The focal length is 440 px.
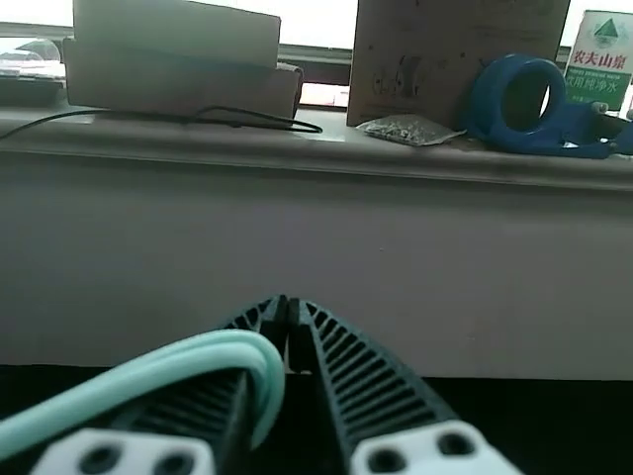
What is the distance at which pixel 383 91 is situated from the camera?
458 millimetres
